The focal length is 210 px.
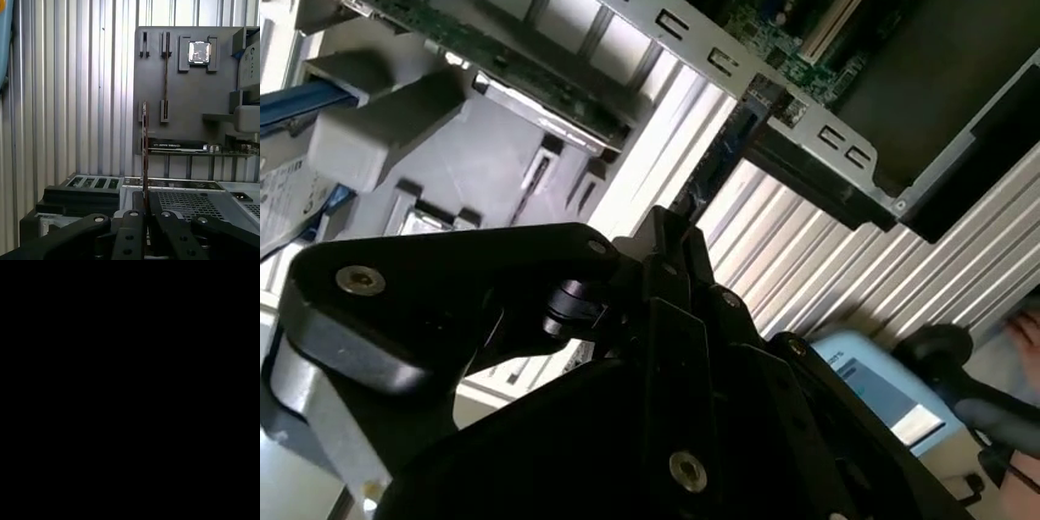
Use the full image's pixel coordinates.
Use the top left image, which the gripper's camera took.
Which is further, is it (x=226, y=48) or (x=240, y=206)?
(x=226, y=48)

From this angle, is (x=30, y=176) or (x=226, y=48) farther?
(x=30, y=176)

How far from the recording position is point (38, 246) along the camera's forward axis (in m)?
0.083

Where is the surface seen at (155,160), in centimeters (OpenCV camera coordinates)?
(4.4, 5.3, 37.6)

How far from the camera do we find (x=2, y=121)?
383 millimetres

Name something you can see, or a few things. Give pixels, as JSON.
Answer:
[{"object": "ram", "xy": [145, 152]}]

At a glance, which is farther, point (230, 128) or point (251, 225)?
point (230, 128)

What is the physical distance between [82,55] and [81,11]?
0.237 feet

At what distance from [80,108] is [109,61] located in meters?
0.095

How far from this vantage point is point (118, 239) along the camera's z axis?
0.284 ft

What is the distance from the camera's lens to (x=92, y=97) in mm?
371

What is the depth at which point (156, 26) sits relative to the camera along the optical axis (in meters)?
0.353

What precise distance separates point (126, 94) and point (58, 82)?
0.122 meters

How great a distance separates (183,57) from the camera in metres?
0.345

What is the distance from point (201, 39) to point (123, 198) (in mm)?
275

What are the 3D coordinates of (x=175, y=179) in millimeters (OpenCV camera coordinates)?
(79, 87, 374)

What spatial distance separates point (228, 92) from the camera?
0.354 meters

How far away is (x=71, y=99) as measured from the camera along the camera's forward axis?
14.67 inches
